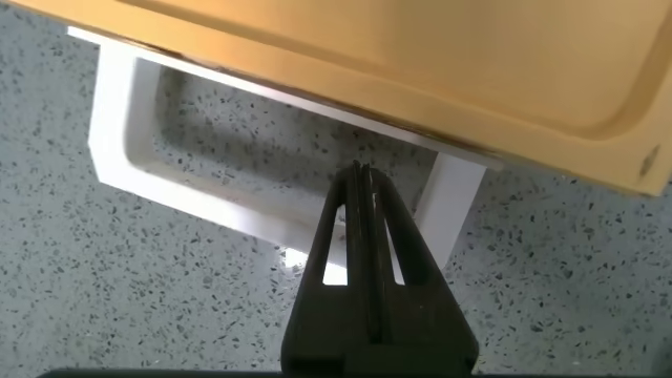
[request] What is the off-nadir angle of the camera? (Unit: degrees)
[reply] 12
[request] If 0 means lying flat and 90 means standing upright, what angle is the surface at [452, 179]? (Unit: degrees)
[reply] 7
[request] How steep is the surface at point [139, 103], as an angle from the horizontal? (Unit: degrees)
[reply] 82
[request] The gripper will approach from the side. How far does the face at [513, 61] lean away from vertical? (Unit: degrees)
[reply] 78
